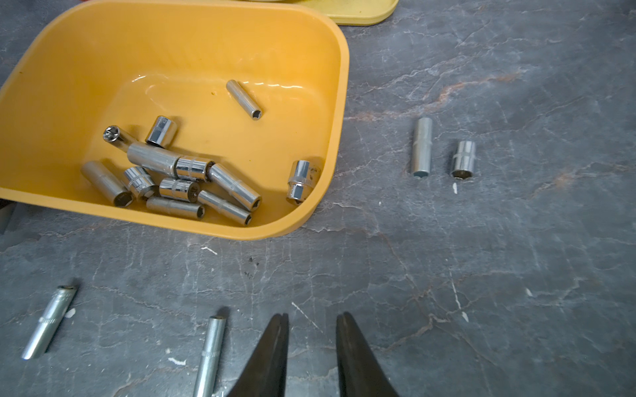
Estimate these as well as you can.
The deep yellow-orange plastic storage box at (124, 62) would fall on which page of a book spread, left or right, if the image is printed as-is?
Answer:
Left.
Suppose you tipped the photo onto its side so its top edge faced right. Which of the slim socket at (96, 172) or the thin socket at (241, 97) would sit nearer the right edge?
Answer:
The thin socket.
Suppose the slim socket at (96, 172) is to be moved into the thin socket at (241, 97)'s column of the photo. Is the needed shift toward the right?
Answer:
Yes.
If the camera image were accidentally flipped horizontally twice, which side of the gripper would the thin socket at (241, 97) be on, right or left?
Answer:
Left.
